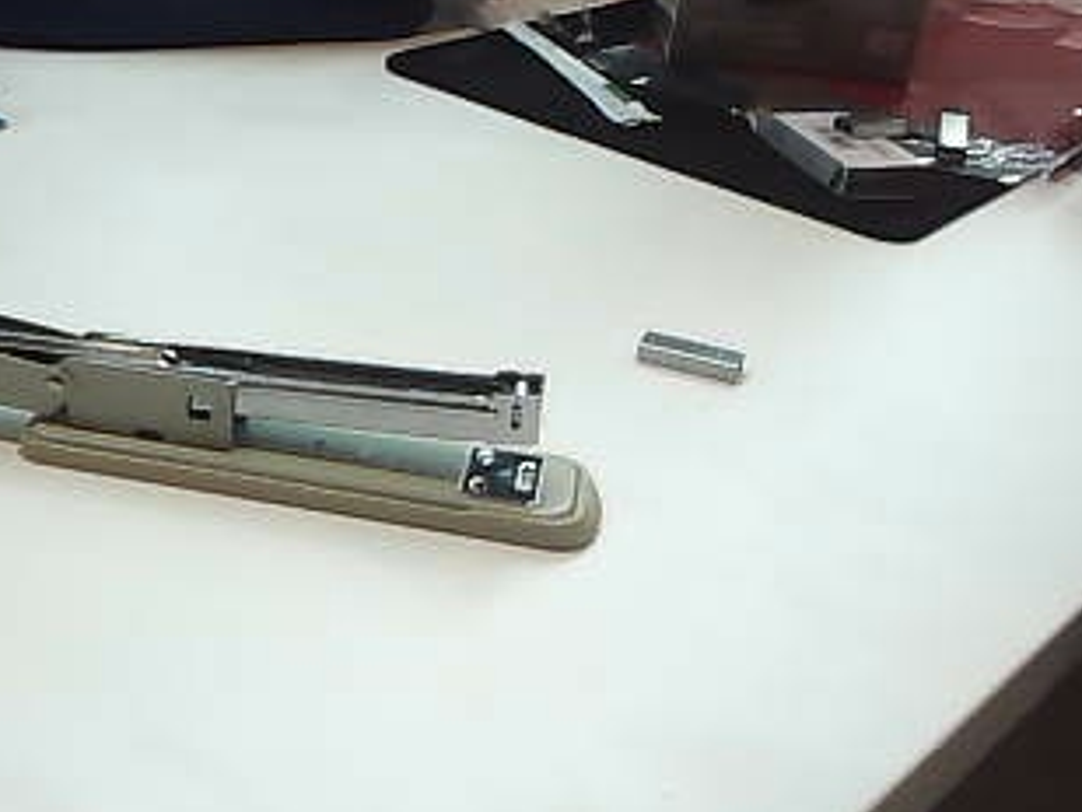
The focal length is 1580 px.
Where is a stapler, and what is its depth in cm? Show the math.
Location: (414, 446)
Endpoints: (73, 468), (97, 334)
Span in the image = sqrt((97 - 73)^2 + (468 - 334)^2) = 136 px
Physical span ≈ 3.9 cm
Depth = focal length * physical span / span in the image = 1580 * 3.9 / 136 = 45.3 cm
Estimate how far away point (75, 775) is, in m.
0.334
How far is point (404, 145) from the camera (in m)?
0.693
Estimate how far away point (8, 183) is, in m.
0.622
